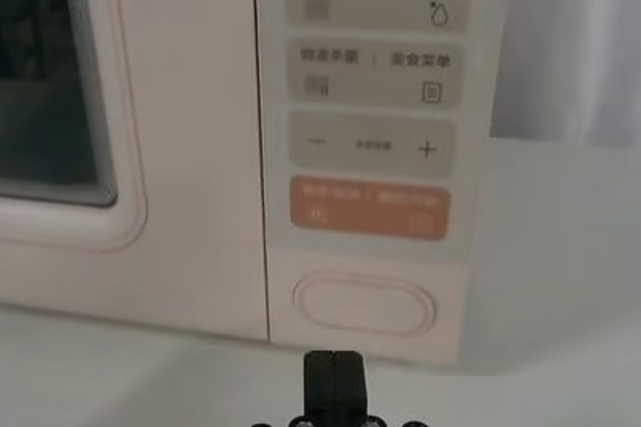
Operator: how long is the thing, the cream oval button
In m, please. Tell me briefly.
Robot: Maybe 0.057m.
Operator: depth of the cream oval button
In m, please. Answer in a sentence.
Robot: It's roughly 0.255m from the lens.
